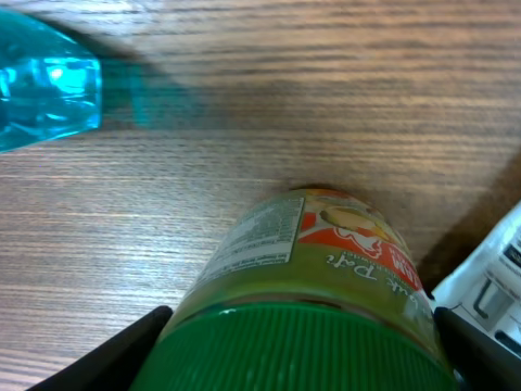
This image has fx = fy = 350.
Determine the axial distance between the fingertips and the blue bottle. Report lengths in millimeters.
19 mm.
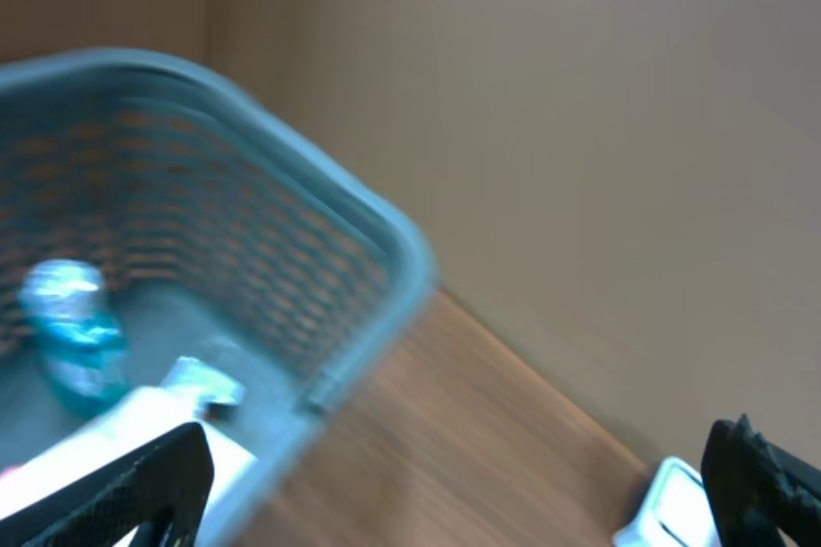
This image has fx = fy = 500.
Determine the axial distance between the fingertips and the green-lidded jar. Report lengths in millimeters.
218 mm.
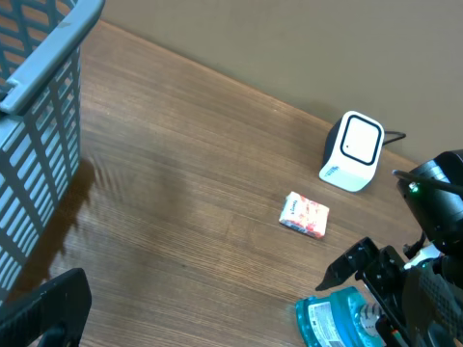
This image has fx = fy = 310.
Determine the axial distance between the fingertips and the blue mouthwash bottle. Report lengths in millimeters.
182 mm.
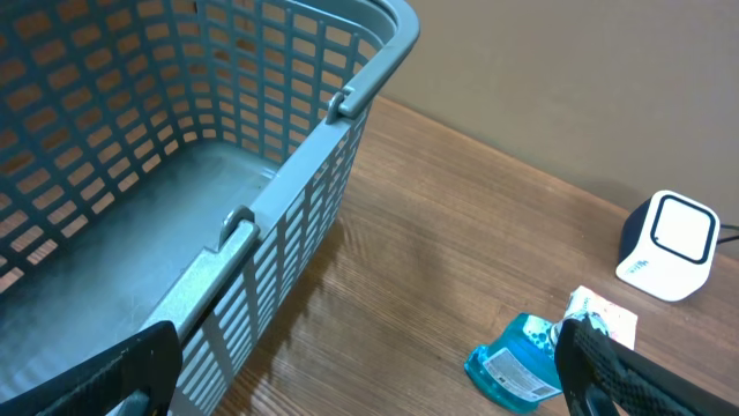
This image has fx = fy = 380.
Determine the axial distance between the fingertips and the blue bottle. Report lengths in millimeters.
176 mm.
